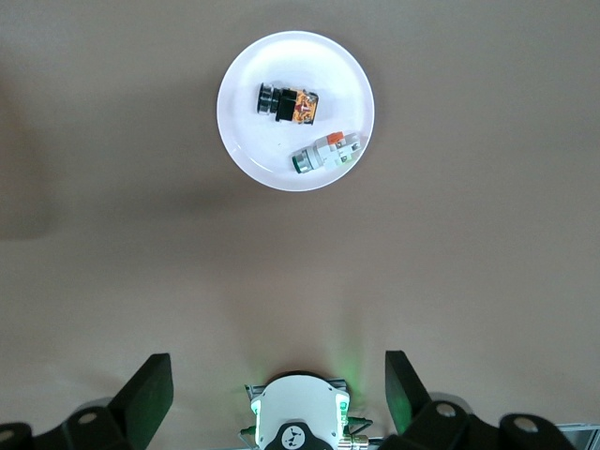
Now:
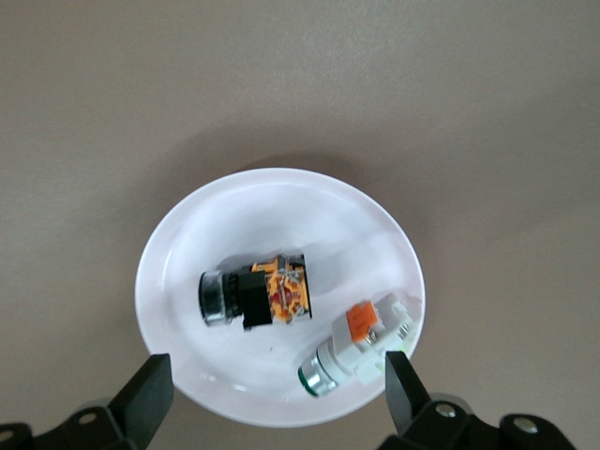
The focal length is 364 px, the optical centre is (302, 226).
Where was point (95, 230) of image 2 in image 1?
[205, 37]
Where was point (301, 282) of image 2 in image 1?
[314, 103]
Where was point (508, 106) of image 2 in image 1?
[447, 49]
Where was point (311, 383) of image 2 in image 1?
[299, 164]
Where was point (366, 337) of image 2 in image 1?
[335, 143]
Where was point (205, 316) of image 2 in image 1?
[259, 105]
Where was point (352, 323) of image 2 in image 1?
[329, 139]
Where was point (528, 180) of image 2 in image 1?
[443, 94]
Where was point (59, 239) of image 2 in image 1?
[182, 35]
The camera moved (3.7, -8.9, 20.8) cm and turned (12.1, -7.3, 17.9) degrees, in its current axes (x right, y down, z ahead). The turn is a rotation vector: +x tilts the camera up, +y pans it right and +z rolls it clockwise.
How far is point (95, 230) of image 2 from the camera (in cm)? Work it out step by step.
Match in image 1: (205, 37)
Lens distortion: small
With the camera's turn undone = (205, 37) rotated by (-12.1, 7.3, -17.9) degrees = (221, 157)
Shift in x = 221 - 95 = 126 px
Pixels from centre = 221 - 302 = -81 px
Depth = (focal length · move right - pixels from centre · move ahead) / shift = (364 · 3.7 - (-81) · 20.8) / 126 = (1346.8 - (-1684.8)) / 126 = 3031.6 / 126 = 24.1 cm
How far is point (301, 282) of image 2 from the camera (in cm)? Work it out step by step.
Match in image 1: (314, 103)
Lens distortion: small
With the camera's turn undone = (314, 103) rotated by (-12.1, 7.3, -17.9) degrees = (333, 178)
Shift in y = 178 - 282 = -104 px
Pixels from centre = 178 - 226 = -48 px
Depth = (focal length · move down - pixels from centre · move ahead) / shift = (364 · (-8.9) - (-48) · 20.8) / (-104) = (-3239.6 - (-998.4)) / (-104) = -2241.2 / (-104) = 21.5 cm
